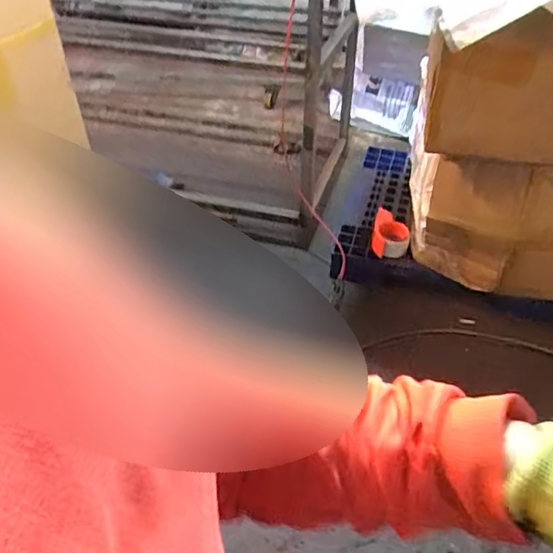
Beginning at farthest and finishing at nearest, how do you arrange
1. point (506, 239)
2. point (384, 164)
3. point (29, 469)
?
point (384, 164) → point (506, 239) → point (29, 469)

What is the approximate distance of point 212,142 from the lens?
2159 mm

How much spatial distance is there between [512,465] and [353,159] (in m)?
1.77

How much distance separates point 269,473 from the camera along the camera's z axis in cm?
35.6

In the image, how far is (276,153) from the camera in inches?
82.97

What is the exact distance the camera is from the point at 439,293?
1.49m

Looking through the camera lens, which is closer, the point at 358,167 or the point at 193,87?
the point at 358,167

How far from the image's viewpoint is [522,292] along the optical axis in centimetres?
141.4

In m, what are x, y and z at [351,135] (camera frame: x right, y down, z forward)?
(0.307, -0.576, 2.342)

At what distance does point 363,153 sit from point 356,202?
0.17 metres

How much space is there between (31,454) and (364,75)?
7.148 feet

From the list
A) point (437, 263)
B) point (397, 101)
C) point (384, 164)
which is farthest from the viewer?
point (397, 101)

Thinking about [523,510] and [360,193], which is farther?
[360,193]

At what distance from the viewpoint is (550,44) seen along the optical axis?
3.003ft

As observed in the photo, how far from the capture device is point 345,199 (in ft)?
6.58

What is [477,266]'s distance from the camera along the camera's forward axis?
4.656ft

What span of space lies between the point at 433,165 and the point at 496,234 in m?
0.22

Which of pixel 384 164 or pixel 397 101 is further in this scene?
pixel 397 101

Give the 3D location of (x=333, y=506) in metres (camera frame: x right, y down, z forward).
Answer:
(0.035, 0.139, 0.353)

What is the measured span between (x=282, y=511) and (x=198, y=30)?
5.724ft

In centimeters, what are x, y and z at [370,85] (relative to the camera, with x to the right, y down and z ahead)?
(36.4, -73.9, 220.8)

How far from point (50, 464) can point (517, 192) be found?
4.074ft

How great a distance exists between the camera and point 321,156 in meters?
2.03
